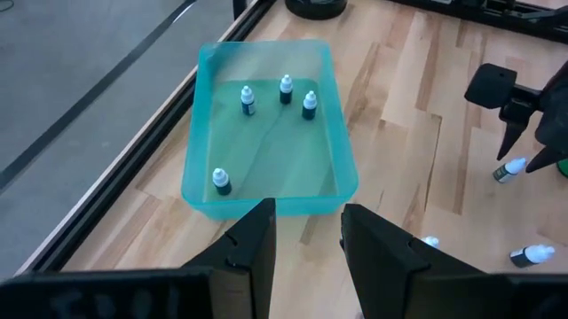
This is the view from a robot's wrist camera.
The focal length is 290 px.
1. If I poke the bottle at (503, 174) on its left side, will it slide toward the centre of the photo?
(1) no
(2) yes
(1)
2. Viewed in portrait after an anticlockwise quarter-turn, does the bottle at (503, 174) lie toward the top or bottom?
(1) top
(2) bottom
(1)
